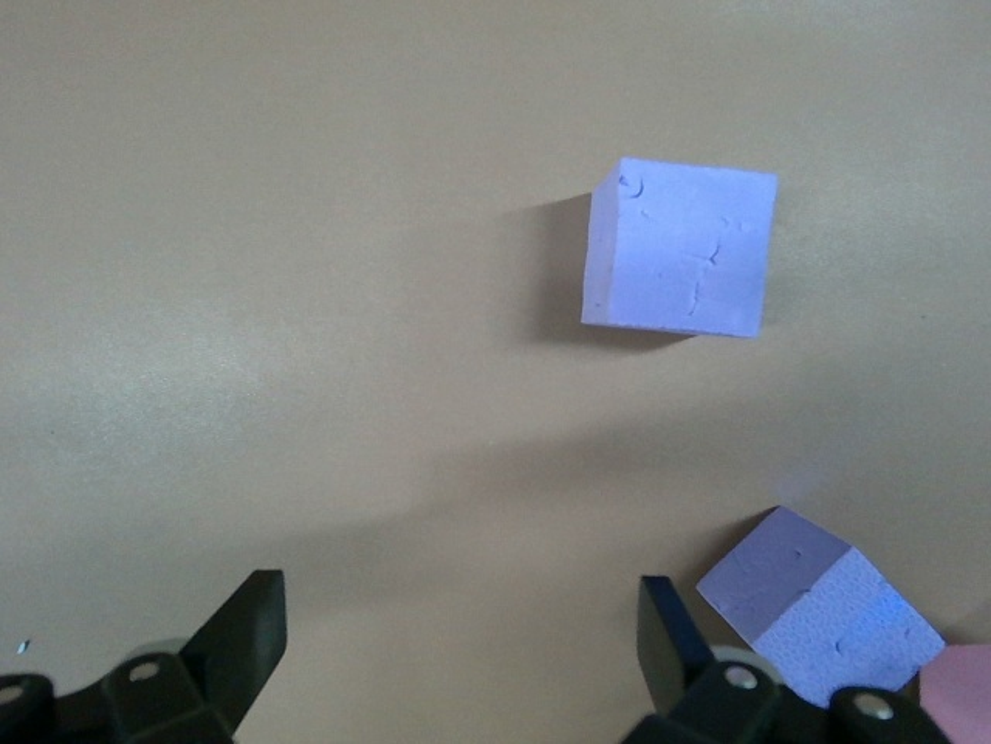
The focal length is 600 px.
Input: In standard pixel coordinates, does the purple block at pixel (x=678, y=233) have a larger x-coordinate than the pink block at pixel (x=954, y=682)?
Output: no
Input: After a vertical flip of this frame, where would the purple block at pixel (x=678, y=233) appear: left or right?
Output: right
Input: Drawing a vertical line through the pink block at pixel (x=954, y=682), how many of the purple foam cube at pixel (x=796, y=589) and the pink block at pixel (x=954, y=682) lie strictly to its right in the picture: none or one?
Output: none
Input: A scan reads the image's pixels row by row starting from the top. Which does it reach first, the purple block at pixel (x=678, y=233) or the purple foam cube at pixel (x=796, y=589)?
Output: the purple block
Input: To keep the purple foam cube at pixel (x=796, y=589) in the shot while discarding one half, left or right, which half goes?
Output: left
